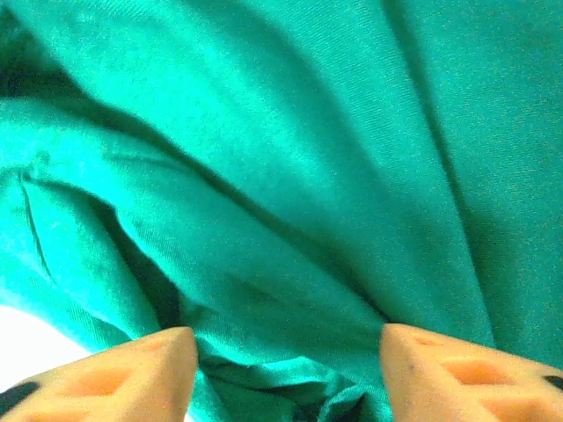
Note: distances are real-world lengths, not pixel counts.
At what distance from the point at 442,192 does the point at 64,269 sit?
0.118 metres

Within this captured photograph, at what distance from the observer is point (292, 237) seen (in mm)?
104

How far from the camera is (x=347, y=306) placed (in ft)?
0.336

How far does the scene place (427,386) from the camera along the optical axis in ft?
0.200

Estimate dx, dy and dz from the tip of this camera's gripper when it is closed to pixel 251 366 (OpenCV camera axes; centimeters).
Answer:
(-1.4, 2.4, 3.8)

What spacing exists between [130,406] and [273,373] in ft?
0.277

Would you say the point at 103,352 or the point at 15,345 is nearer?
the point at 103,352

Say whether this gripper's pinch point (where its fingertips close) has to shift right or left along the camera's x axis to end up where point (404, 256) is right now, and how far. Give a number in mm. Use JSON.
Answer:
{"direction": "right", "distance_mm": 34}

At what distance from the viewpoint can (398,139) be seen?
95 millimetres

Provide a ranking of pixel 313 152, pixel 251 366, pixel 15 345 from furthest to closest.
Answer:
1. pixel 15 345
2. pixel 251 366
3. pixel 313 152

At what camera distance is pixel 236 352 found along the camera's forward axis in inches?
4.54

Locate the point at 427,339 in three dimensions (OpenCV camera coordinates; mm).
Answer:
(33, 30, 78)

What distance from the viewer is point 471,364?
7.1 centimetres

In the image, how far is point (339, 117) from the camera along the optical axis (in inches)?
3.73

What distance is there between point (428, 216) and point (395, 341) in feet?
0.130

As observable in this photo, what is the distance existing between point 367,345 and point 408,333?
0.028 m

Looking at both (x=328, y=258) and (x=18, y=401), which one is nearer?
(x=18, y=401)

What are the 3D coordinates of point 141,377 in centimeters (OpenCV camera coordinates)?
(-2.8, 3.3, 6.7)

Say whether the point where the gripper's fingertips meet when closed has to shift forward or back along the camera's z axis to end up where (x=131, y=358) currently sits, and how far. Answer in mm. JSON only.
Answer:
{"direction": "back", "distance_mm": 20}

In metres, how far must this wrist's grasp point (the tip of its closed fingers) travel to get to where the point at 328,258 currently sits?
0.027

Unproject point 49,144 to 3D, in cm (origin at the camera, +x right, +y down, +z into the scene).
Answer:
(-6.5, -1.8, 9.4)

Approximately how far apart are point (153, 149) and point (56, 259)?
0.048 m

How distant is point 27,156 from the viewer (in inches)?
3.75

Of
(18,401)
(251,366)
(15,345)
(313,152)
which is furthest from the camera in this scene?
(15,345)

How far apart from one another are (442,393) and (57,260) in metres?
0.111

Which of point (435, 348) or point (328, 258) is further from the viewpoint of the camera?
point (328, 258)

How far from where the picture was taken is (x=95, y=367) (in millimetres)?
69
